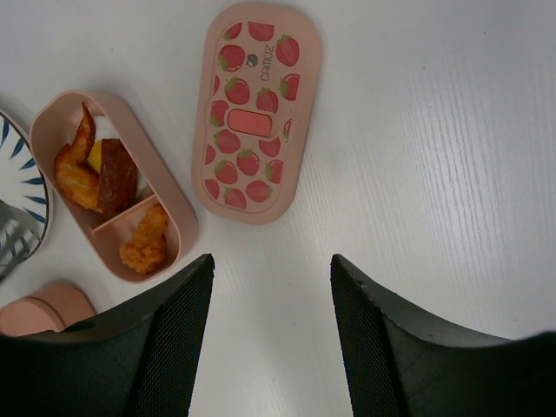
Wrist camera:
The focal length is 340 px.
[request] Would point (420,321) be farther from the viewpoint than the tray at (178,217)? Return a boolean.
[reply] false
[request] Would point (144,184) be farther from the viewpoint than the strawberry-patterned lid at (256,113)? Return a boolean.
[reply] true
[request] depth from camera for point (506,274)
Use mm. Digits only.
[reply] 291
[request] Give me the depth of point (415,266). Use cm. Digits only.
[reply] 30.9
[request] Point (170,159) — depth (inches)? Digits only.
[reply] 13.4
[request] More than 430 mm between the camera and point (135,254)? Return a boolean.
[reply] false
